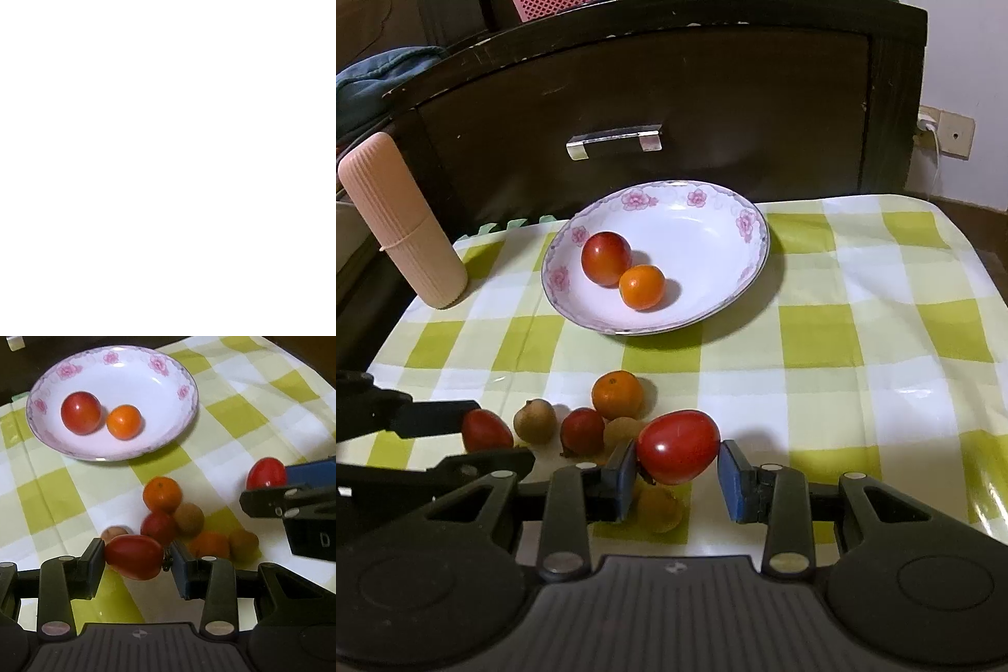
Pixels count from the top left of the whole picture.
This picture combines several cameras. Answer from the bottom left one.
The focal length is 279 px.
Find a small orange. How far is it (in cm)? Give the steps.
Position in the image: (124, 421)
Endpoints: (109, 431), (141, 414)
Apparent size = √((141 − 109)² + (431 − 414)²) = 36 px
Actual size ≈ 3.5 cm
Distance = focal length × actual size / apparent size = 279 × 3.5 / 36 = 27.1 cm
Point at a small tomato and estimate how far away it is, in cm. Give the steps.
Position in the image: (157, 527)
Endpoints: (144, 518), (176, 536)
Apparent size = √((176 − 144)² + (536 − 518)²) = 37 px
Actual size ≈ 2.9 cm
Distance = focal length × actual size / apparent size = 279 × 2.9 / 37 = 21.9 cm
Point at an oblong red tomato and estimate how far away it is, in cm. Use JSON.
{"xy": [135, 556], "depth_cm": 14.3}
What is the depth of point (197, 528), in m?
0.224
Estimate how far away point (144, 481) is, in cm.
26.4
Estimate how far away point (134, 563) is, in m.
0.143
